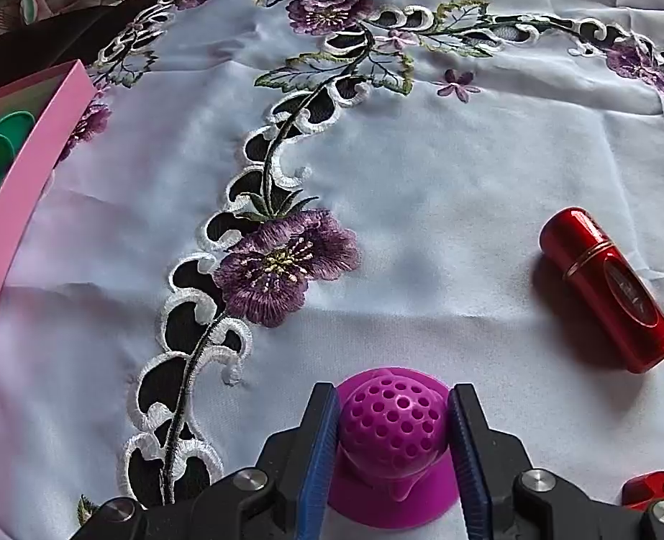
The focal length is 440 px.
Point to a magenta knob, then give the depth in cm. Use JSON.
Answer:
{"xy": [392, 441], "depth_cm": 10.5}

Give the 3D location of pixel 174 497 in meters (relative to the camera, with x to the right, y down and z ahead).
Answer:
(-0.059, 0.080, 0.137)

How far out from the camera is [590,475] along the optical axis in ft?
0.41

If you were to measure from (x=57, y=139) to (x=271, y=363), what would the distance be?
0.20 meters

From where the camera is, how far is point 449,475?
0.13m

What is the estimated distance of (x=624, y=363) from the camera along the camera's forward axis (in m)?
0.14

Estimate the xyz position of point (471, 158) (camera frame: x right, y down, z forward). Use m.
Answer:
(0.067, -0.055, 0.204)

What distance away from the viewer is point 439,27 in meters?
0.27

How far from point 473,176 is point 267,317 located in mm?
114

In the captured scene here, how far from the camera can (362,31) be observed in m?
0.27

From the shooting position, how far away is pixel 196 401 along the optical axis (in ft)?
0.51

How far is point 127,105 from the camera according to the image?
25.4 centimetres

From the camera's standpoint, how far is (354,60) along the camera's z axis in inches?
9.90

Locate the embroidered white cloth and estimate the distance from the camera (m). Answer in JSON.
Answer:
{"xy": [474, 178], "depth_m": 0.198}

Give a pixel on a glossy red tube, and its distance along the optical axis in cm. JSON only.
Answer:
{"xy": [606, 289], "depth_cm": 14.1}

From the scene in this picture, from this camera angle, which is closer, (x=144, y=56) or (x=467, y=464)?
(x=467, y=464)

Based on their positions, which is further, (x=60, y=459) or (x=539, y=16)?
(x=539, y=16)

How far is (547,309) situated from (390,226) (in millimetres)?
75

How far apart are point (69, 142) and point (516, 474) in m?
0.29

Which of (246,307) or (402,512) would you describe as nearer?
(402,512)
